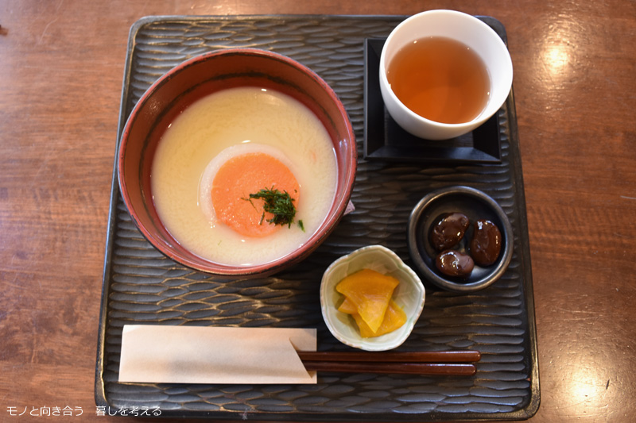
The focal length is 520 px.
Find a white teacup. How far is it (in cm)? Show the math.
Location: (459, 34)
Edges: (399, 124), (485, 24)
Size in the image = √((485 - 399)² + (124 - 24)²) = 132 px
Real size ≈ 8.5 cm
Depth = focal length × real size / size in the image = 520 × 8.5 / 132 = 33.5 cm
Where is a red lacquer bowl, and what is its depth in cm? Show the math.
Location: (205, 84)
Edges: (119, 182), (339, 101)
Size in the image = √((339 - 119)² + (182 - 101)²) = 234 px
Real size ≈ 13.9 cm
Depth = focal length × real size / size in the image = 520 × 13.9 / 234 = 30.9 cm
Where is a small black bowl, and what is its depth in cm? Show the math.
Location: (474, 213)
Edges: (430, 193), (489, 285)
Size in the image = √((489 - 430)² + (285 - 193)²) = 109 px
Real size ≈ 6.8 cm
Depth = focal length × real size / size in the image = 520 × 6.8 / 109 = 32.4 cm
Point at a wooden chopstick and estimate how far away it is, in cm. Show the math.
Location: (394, 357)
Edges: (299, 355), (480, 357)
Size in the image = √((480 - 299)² + (357 - 355)²) = 181 px
Real size ≈ 11.2 cm
Depth = focal length × real size / size in the image = 520 × 11.2 / 181 = 32.2 cm
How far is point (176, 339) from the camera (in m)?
0.324
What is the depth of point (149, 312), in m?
0.334
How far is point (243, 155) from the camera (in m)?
0.327
